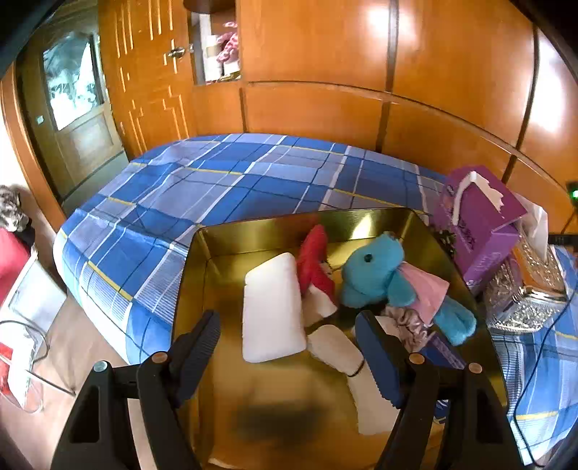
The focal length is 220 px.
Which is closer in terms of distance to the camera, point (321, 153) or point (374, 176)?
point (374, 176)

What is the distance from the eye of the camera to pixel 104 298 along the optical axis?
24.2 centimetres

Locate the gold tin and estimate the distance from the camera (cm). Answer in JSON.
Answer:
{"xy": [223, 274], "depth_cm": 26.5}

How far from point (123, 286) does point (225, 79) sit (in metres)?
0.65

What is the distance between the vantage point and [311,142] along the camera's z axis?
518 millimetres

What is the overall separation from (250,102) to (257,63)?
0.413 ft

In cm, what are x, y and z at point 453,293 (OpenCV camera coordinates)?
(18.1, 4.5, 19.0)

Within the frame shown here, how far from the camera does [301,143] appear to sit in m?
0.52

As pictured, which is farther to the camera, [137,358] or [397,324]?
[137,358]

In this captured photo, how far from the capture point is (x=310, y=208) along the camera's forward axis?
0.34 meters

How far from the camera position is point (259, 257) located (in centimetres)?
27.8

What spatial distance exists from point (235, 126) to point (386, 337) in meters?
0.71

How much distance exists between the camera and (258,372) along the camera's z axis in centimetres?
19.0

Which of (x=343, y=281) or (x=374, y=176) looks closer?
(x=343, y=281)

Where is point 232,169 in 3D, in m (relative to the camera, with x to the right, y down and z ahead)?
(-0.117, -0.177, 0.443)

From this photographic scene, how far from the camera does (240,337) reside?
0.701ft

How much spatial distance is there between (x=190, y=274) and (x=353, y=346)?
0.561ft

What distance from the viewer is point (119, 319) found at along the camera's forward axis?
22.8 centimetres
